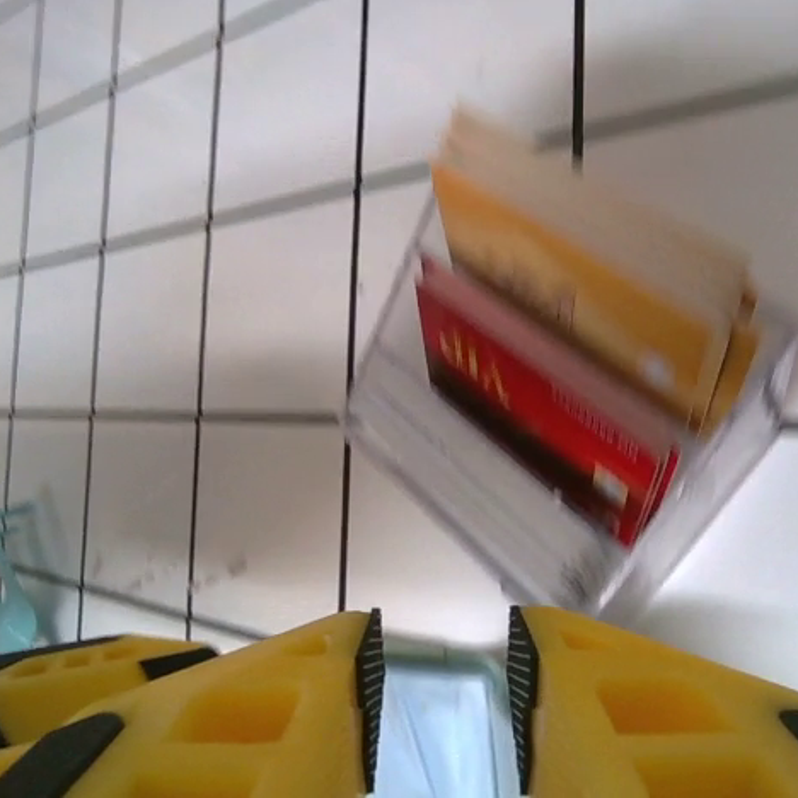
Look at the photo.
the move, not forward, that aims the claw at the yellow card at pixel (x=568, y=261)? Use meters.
Right by 0.030m / up by 0.030m.
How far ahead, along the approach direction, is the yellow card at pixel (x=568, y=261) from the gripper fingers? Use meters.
~0.086m.
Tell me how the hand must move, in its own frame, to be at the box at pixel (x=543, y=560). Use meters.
Right by 0.026m / down by 0.040m / forward by 0.066m.
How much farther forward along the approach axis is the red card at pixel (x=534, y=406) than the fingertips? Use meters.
~0.093m.
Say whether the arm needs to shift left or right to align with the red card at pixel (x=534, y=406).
Right.
